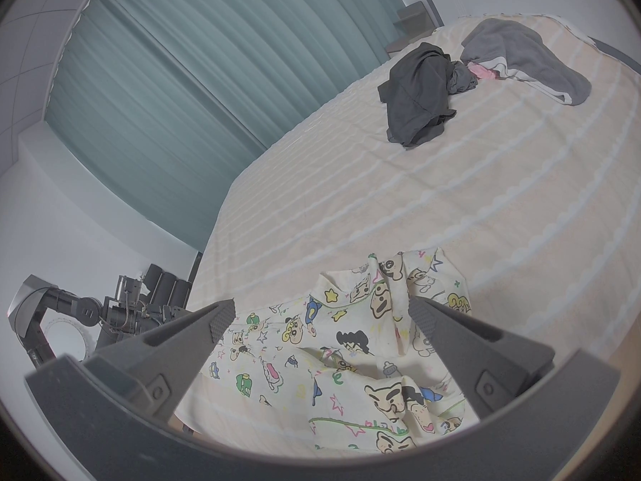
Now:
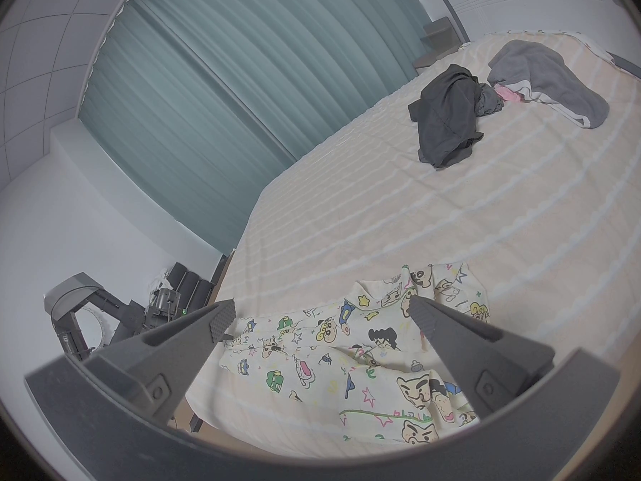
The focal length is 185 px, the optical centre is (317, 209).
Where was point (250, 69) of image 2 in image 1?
[215, 56]
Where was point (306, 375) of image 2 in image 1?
[274, 378]
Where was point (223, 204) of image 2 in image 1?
[195, 199]
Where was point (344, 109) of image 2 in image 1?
[314, 96]
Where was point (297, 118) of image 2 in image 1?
[266, 105]
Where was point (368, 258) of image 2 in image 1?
[334, 247]
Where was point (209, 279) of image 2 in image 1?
[186, 278]
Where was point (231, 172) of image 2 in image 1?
[200, 165]
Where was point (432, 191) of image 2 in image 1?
[401, 172]
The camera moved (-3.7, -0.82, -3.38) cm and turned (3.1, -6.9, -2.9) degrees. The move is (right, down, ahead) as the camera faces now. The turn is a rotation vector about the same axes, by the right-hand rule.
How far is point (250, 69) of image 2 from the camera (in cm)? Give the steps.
Match in image 1: (215, 56)
Lens distortion: too large to triangulate
Depth by eye ~ 118.0 cm
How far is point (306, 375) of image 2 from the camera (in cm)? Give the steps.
Match in image 1: (274, 378)
Lens distortion: too large to triangulate
Depth by eye ~ 25.6 cm
